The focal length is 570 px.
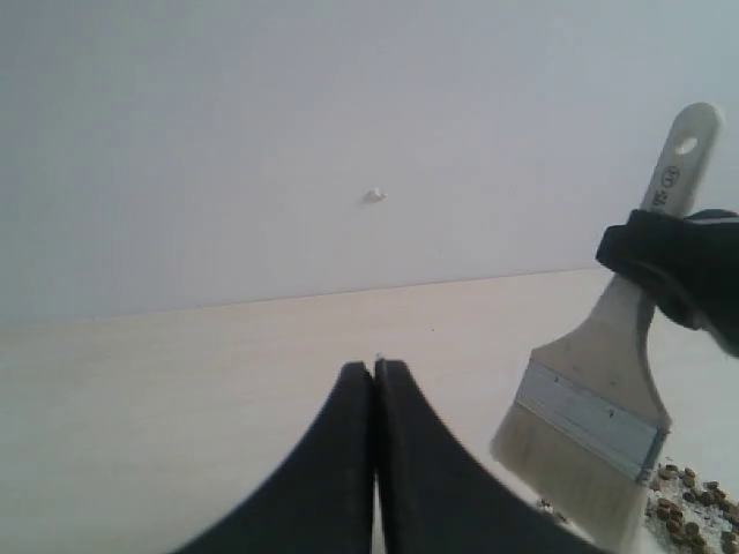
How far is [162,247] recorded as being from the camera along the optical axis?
0.661 m

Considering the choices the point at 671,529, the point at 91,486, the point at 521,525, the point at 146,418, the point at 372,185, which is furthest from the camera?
the point at 372,185

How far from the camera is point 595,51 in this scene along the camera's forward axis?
2.064 ft

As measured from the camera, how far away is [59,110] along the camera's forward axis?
58.9 centimetres

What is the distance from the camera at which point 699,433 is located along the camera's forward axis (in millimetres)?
434

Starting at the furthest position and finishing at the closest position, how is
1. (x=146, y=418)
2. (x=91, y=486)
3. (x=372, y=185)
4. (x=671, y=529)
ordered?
(x=372, y=185)
(x=146, y=418)
(x=91, y=486)
(x=671, y=529)

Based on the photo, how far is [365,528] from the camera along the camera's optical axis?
0.065m

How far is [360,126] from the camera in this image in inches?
24.87

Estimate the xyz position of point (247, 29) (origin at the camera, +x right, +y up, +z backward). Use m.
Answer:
(-0.121, 0.224, -0.578)

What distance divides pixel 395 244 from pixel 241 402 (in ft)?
0.913

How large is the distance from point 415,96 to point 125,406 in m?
0.424

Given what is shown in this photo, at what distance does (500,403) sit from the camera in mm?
482

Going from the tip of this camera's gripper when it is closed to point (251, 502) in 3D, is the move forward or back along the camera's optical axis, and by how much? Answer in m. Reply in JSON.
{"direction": "back", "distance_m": 0.050}

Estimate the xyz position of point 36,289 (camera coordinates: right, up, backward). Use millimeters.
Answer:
(-382, -44, -662)

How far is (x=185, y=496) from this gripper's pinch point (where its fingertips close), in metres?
0.341

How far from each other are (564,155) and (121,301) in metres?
0.553

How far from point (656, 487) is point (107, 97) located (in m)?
0.594

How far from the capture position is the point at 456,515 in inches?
2.57

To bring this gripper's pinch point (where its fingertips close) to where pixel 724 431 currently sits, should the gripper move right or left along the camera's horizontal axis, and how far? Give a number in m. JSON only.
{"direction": "right", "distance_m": 0.269}

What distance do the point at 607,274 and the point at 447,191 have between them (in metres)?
0.240

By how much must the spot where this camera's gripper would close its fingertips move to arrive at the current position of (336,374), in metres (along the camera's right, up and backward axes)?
(-0.031, -0.085, -0.418)

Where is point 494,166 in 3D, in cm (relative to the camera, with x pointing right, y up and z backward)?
(15.0, 10.0, -67.0)

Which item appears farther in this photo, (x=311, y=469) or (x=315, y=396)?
(x=315, y=396)

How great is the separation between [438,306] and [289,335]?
0.578 feet

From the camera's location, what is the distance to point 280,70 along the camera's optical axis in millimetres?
598

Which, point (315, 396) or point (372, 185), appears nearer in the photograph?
point (315, 396)

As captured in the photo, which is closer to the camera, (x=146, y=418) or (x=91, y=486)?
(x=91, y=486)
